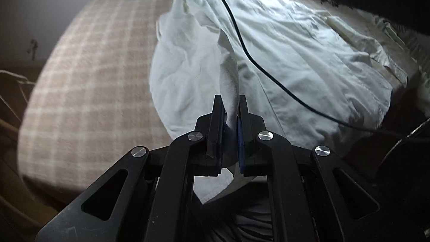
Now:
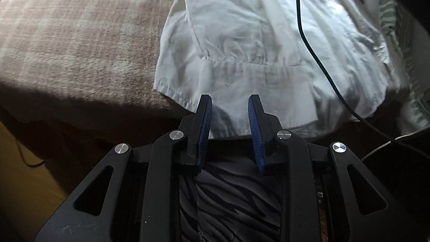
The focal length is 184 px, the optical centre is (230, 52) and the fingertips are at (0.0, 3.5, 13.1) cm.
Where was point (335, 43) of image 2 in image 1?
[330, 78]
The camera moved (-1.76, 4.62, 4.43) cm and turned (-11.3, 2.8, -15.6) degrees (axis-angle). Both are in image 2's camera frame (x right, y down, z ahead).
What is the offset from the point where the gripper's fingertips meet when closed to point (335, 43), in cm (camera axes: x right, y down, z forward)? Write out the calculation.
Same point in image 1: (330, 78)
Lens distortion: too large to triangulate
Estimated depth ≈ 25.7 cm
Right of the camera ≈ 16.5 cm
Down from the camera ≈ -1.4 cm
From the fingertips = (right, down, depth) − fingertips = (16.5, -1.4, 25.7) − (0.0, 3.5, 13.1) = (16.5, -4.9, 12.6) cm
Is that point where the fingertips would close? no
